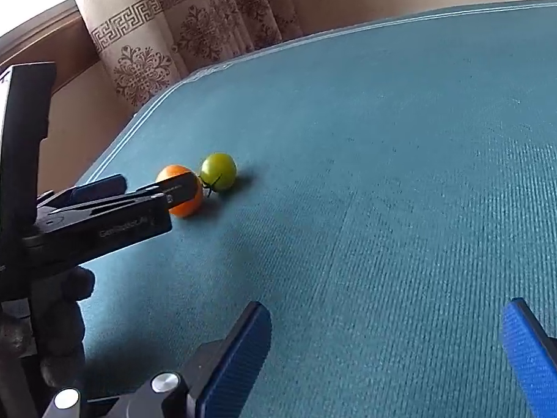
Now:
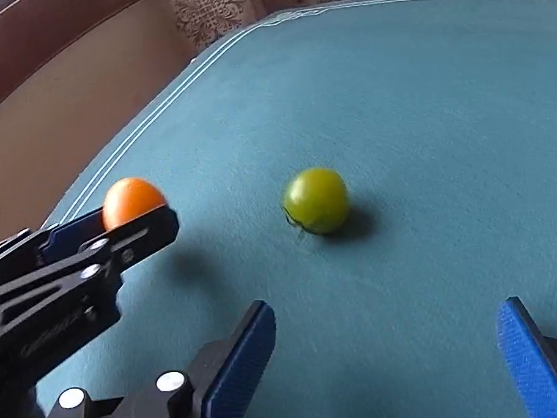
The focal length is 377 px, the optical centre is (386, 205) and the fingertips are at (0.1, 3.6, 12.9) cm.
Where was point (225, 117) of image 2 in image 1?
[163, 148]
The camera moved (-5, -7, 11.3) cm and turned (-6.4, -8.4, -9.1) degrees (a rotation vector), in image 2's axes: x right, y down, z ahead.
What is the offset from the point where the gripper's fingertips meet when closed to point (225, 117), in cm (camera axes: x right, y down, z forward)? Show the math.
Same point in image 1: (163, 148)
Lens distortion: too large to triangulate
Depth by eye ≈ 27.3 cm
Right of the camera ≈ -12.7 cm
Down from the camera ≈ -7.0 cm
Offset = (right, down, depth) − fingertips = (-12.7, -7.0, 27.3) − (0.1, 3.6, 12.9) = (-12.8, -10.6, 14.4) cm
Would closing now pinch that exact spot? no
